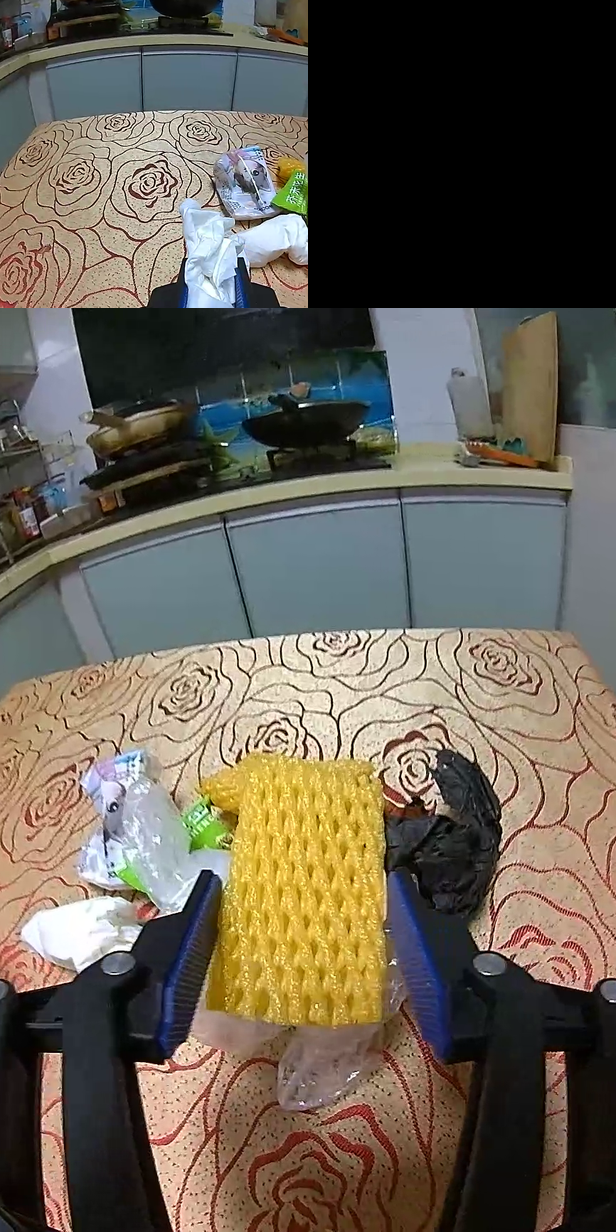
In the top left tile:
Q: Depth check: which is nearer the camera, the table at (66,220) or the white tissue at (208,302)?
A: The white tissue is closest.
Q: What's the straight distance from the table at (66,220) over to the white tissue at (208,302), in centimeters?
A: I'd say 19.9 centimeters.
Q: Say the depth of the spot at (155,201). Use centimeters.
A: I'd estimate 25.9 centimeters.
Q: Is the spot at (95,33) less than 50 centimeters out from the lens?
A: No
